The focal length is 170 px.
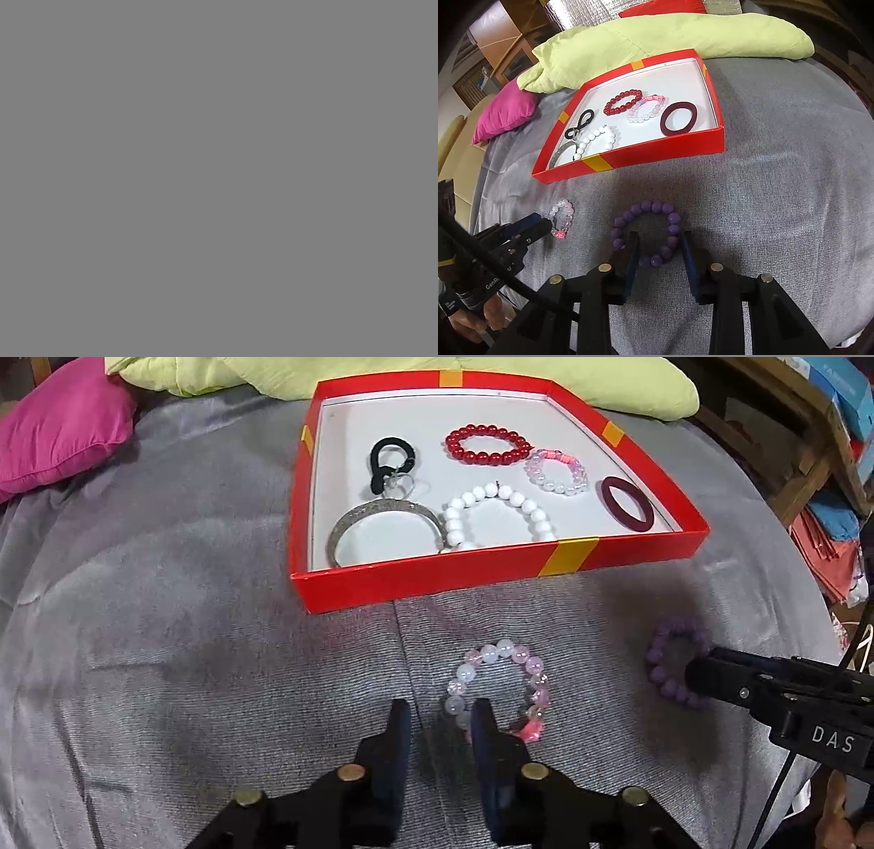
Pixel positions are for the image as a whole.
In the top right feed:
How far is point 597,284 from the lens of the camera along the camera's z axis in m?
0.065

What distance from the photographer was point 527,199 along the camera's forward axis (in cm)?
22.6

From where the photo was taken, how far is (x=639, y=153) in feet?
0.501

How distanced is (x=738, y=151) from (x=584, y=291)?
158mm

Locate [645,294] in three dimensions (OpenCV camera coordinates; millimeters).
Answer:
(-11, 80, 114)

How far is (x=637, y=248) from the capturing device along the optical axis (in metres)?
0.105

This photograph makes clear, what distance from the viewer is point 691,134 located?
0.128 meters

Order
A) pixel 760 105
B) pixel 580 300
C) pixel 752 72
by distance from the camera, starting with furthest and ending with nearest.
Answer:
1. pixel 752 72
2. pixel 760 105
3. pixel 580 300

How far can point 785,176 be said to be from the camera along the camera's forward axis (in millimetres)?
117

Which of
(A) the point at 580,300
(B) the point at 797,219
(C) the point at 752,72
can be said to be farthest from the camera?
(C) the point at 752,72

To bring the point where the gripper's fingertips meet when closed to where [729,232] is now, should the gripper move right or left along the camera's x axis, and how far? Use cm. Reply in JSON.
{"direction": "right", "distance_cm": 5.1}

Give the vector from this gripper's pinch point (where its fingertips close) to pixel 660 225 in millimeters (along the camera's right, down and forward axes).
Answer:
(0, -10, 6)

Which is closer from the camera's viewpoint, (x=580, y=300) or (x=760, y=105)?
(x=580, y=300)

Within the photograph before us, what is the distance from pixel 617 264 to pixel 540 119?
625 mm

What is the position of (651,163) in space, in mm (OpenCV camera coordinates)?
(-8, -29, 166)

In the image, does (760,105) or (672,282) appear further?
(760,105)

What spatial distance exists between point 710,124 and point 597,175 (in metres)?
0.139

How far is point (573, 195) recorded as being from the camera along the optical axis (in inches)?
7.30

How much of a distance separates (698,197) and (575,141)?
0.710 feet

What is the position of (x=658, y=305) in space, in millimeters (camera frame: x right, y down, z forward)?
(-1, 86, 108)

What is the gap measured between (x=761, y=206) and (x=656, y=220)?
3.43 inches

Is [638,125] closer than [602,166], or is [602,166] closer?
[602,166]

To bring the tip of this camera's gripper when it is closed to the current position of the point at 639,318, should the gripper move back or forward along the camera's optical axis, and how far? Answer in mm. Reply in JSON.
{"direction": "back", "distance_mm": 22}

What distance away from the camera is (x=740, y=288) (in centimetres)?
6.3

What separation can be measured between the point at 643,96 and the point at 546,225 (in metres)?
0.227

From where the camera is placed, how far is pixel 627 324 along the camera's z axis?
107 millimetres

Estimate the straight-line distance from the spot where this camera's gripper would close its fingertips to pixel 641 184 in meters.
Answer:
0.056
